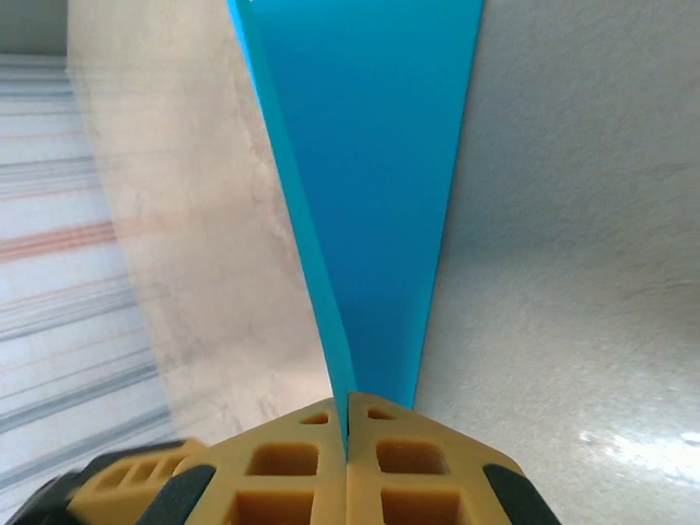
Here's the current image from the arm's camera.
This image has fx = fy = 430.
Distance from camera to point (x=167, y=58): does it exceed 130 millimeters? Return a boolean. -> True
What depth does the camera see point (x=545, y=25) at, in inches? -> 4 inches
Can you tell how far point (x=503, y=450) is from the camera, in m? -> 0.13 meters
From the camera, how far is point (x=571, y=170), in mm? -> 96 millimeters
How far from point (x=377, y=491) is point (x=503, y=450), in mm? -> 91 millimeters
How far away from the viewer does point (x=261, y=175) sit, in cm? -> 22 centimeters
